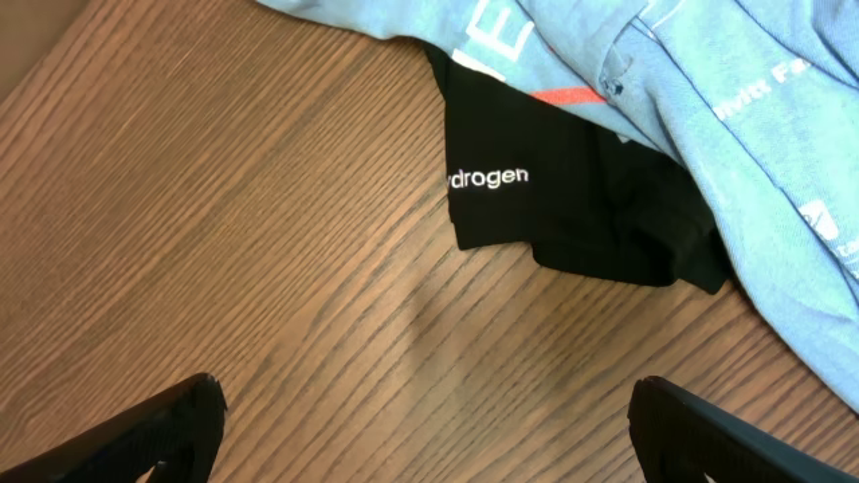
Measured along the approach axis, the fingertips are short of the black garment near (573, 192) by 13 cm.
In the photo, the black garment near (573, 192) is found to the right of the gripper.
